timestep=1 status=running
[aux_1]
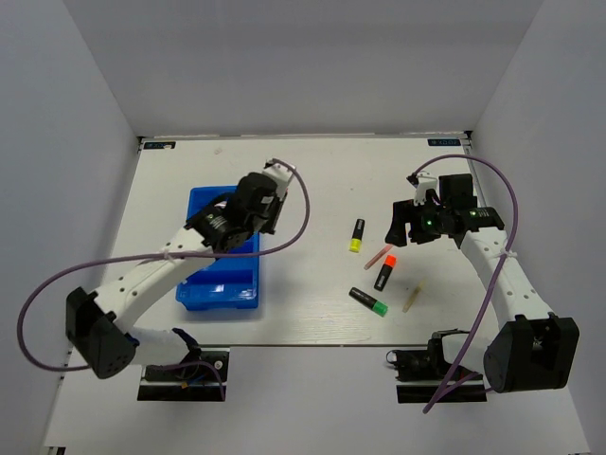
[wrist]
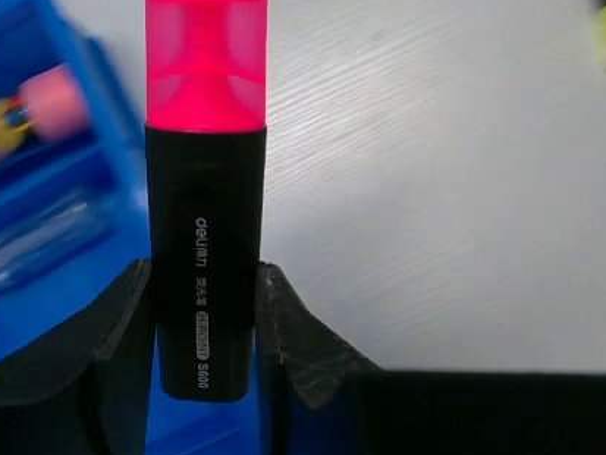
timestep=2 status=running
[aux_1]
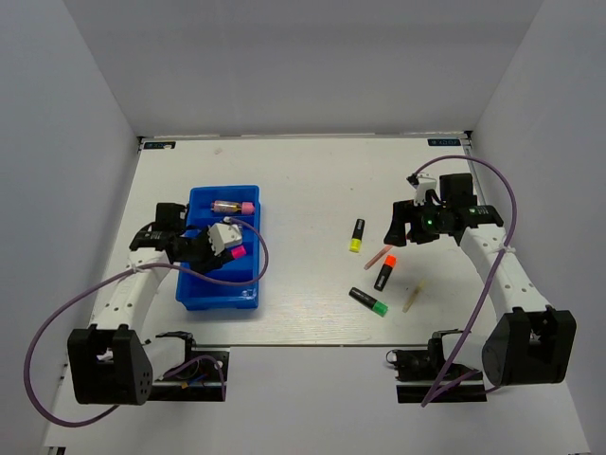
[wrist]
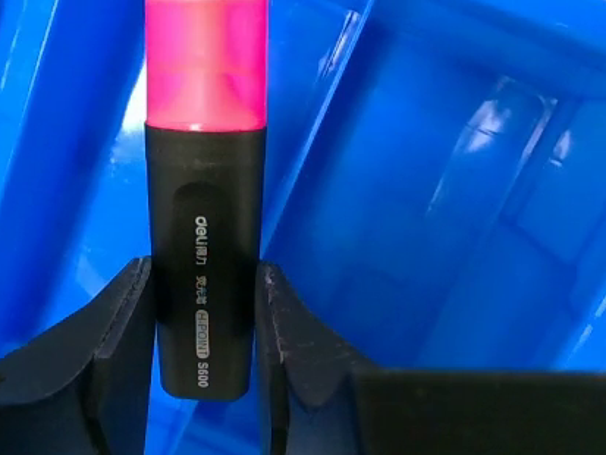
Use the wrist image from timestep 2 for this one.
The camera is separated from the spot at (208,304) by 13.6cm.
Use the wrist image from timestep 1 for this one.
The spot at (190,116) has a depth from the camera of 11.8cm.
